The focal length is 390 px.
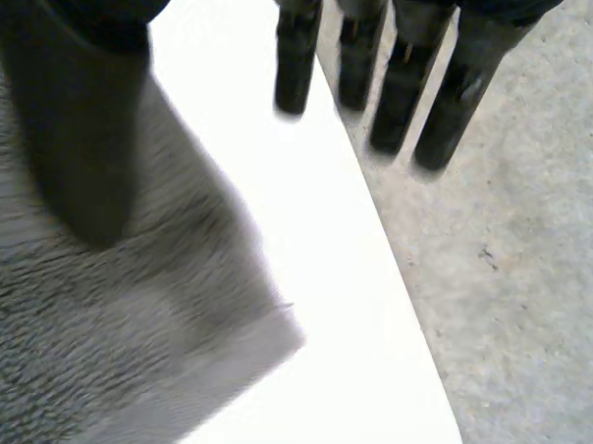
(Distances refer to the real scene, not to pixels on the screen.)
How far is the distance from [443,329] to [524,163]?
22.4cm

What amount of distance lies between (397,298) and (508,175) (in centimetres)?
19.2

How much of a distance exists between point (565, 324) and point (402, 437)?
22.2 centimetres

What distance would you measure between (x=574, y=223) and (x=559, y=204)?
26 mm

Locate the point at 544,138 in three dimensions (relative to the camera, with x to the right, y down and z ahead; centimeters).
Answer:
(27.0, -9.1, 42.1)

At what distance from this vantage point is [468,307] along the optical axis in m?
0.477

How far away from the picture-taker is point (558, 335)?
0.437m

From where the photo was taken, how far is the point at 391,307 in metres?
0.461

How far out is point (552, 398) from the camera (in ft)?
1.466

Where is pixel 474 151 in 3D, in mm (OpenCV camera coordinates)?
(209, -83, 454)

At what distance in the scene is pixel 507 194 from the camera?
44.4cm

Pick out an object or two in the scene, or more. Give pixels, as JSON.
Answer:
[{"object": "table", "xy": [305, 240]}]

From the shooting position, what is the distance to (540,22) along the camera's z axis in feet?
1.345

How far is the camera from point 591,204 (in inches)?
16.08

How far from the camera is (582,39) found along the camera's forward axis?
395mm
